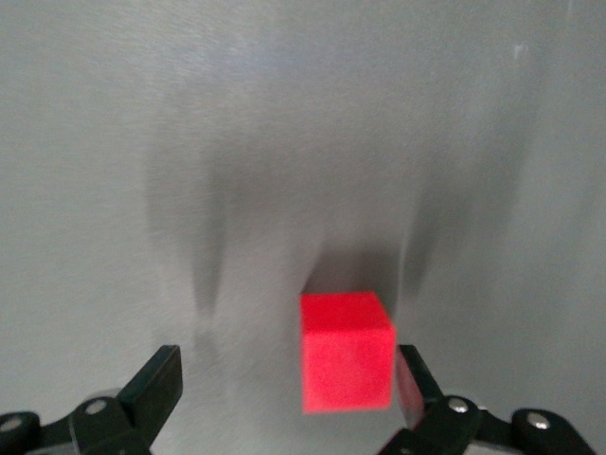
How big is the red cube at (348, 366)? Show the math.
True span ≈ 4.6 cm
Edge pixels: (347, 291), (350, 411)
Span in the image = √((350 − 347)² + (411 − 291)²) = 120 px
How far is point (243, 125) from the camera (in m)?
0.138
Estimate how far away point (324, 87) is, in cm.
13.6
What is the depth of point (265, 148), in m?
0.140
